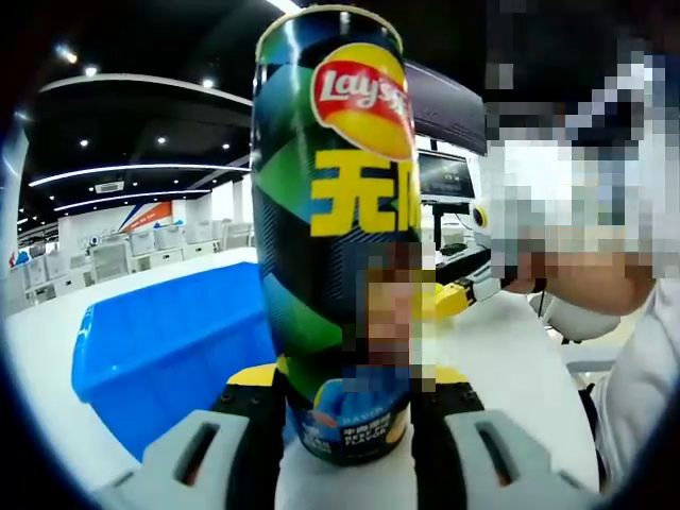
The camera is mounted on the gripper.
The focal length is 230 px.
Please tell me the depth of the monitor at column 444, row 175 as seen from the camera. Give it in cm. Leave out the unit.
88.0

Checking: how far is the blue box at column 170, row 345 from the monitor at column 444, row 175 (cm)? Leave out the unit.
103.9

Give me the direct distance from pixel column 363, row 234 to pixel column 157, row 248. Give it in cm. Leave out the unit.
250.8

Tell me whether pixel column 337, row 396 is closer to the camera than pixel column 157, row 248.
yes

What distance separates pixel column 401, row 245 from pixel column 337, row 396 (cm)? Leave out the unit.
5.7

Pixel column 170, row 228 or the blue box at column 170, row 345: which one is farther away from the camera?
pixel column 170, row 228

